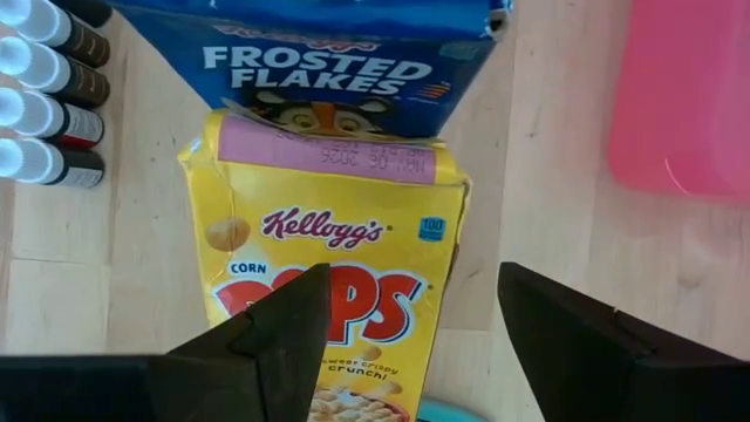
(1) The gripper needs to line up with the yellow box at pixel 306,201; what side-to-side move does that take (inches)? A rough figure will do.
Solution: Left: 1 in
